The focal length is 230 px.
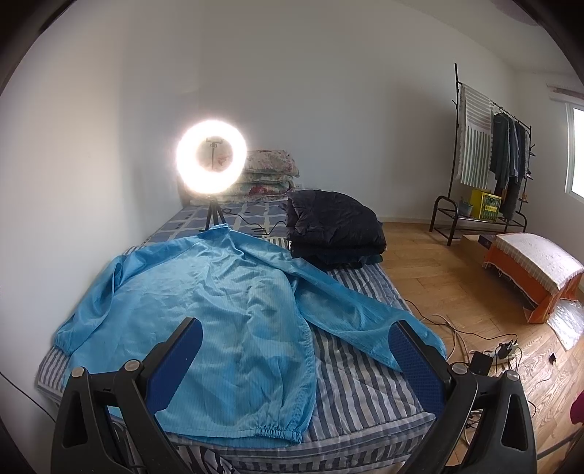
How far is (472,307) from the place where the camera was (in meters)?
0.956

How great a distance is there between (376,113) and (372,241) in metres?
1.590

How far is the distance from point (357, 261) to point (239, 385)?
0.464m

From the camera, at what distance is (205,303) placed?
1.683 ft

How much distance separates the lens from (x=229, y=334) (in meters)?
0.439

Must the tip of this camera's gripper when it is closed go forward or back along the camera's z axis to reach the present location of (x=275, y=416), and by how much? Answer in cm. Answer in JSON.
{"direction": "forward", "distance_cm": 14.4}

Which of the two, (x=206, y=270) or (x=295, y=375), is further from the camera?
(x=206, y=270)

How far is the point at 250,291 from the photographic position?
56.0 centimetres

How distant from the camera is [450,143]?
166.0 cm

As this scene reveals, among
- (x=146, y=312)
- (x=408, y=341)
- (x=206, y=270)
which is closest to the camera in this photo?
(x=408, y=341)

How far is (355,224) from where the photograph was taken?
2.080 feet

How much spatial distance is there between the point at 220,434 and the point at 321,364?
21.9 cm

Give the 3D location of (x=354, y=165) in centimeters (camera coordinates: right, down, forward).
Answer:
(53.8, -73.9, 181.3)

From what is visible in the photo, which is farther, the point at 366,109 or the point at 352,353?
the point at 366,109

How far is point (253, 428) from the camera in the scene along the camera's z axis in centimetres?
25.3

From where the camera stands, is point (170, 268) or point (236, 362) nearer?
point (236, 362)

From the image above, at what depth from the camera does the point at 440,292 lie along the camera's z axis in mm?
1091

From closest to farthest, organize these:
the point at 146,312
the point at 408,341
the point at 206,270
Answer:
the point at 408,341 < the point at 146,312 < the point at 206,270

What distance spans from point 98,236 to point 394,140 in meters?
2.180

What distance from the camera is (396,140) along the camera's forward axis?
169.9 centimetres

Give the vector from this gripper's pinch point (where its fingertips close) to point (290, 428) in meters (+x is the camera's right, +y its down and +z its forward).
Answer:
(-0.003, 0.221, 0.124)

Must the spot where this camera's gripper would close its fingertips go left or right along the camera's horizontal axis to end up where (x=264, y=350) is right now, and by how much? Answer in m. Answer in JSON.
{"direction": "left", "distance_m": 0.052}

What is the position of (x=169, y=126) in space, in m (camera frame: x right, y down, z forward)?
(-0.741, -0.754, 1.072)

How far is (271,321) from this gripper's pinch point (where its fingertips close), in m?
0.362

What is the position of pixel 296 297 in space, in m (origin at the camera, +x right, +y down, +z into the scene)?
(0.012, 0.115, 0.546)

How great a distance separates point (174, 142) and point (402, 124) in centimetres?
185.5

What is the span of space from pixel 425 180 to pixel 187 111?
2.152 meters
